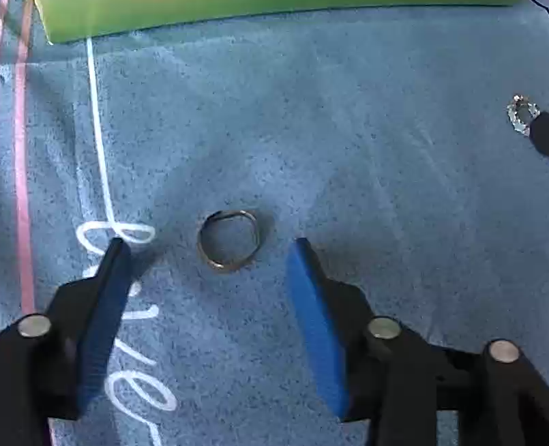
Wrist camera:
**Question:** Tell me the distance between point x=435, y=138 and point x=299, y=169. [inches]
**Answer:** 2.5 in

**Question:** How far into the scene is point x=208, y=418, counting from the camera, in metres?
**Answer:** 0.114 m

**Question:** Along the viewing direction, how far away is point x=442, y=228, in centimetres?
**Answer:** 15.0 cm

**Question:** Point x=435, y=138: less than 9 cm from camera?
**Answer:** no

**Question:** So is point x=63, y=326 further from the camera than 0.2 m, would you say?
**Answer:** no

